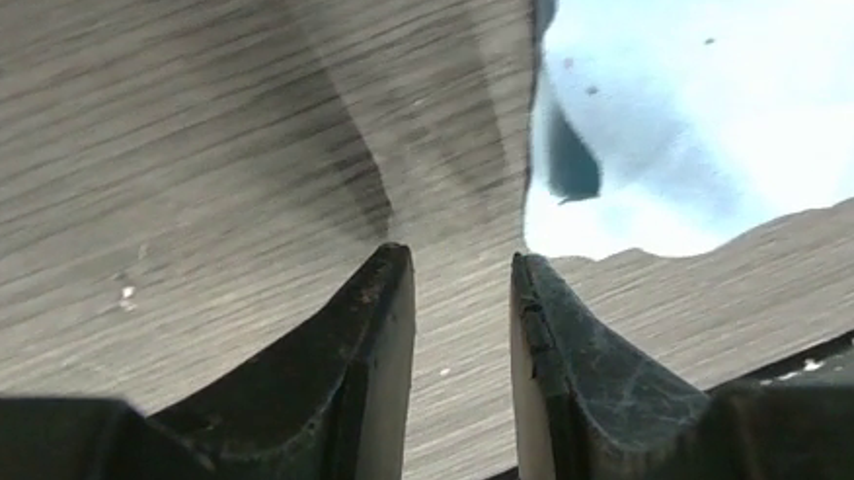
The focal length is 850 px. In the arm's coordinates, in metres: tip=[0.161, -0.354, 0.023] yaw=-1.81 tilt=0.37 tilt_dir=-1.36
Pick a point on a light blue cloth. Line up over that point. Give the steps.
Light blue cloth: at (778, 77)
Going straight down, the gripper lands at: (442, 234)
Error right in the picture: about 0.062 m
Error up in the picture: about 0.024 m
Picture right, in the arm's axes = (cos(yaw), sin(yaw)) = (cos(-1.81), sin(-1.81)) = (-0.237, -0.972)
Picture up, in the arm's axes = (-sin(yaw), cos(yaw)) = (0.972, -0.237)
Move = error right * picture right + error up * picture up = 0.062 * (-0.237, -0.972) + 0.024 * (0.972, -0.237) = (0.009, -0.066) m
Goal = tip + move = (0.161, -0.354) + (0.009, -0.066) = (0.170, -0.420) m
Distance to move = sqrt(0.009^2 + (-0.066)^2) = 0.067 m
Lined up to begin with (within 0.02 m)? 0.067 >= 0.02, so no
